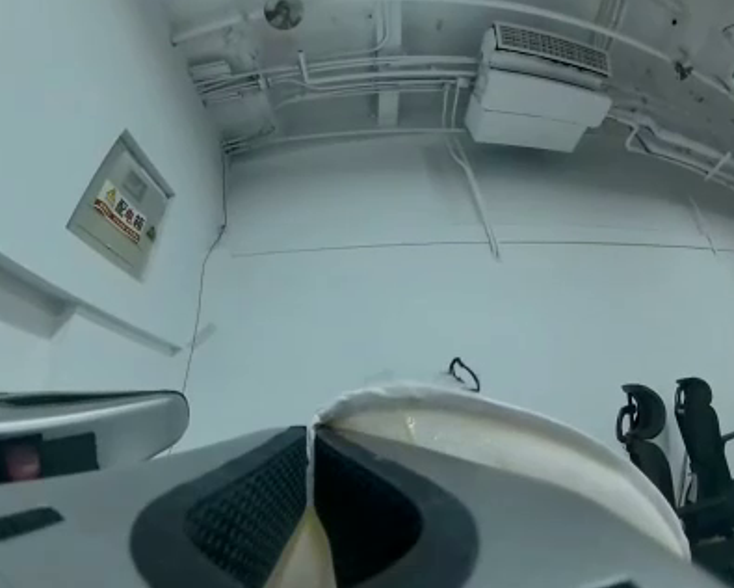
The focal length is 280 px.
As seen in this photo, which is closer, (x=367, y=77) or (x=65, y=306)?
(x=65, y=306)

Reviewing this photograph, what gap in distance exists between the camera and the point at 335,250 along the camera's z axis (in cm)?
154.1

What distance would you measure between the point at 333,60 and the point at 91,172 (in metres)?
1.49

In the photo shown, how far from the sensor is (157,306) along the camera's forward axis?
117.3 centimetres

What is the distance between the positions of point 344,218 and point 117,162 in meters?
1.25

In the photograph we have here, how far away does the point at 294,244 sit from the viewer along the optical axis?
5.120ft

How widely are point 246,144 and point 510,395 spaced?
221.4cm

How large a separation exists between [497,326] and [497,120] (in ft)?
4.27

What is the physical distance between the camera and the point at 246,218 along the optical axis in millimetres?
1647

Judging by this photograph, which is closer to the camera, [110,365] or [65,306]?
[65,306]

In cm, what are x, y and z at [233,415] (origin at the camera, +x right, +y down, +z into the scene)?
(-61.4, 58.3, 116.1)

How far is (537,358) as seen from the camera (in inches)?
50.98

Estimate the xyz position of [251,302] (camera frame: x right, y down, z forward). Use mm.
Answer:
(-610, 45, 1409)

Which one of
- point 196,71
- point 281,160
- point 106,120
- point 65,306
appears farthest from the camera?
point 281,160

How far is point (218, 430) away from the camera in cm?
112.7

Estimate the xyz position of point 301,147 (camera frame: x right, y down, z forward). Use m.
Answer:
(-0.455, -1.096, 1.921)

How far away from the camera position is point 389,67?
1.53 m

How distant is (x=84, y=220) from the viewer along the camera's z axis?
2.486 ft

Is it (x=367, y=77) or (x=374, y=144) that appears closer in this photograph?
(x=367, y=77)

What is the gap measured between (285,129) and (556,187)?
1979 mm

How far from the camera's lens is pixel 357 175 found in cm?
178.2

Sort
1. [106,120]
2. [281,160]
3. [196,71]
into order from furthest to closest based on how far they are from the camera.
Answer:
[281,160] → [196,71] → [106,120]

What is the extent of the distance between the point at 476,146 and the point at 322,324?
1.69 m
